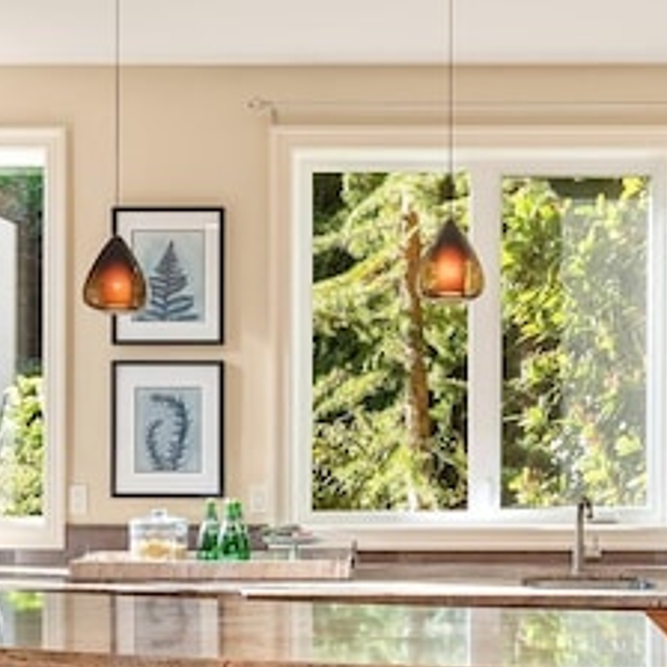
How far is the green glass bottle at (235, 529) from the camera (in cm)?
406.2
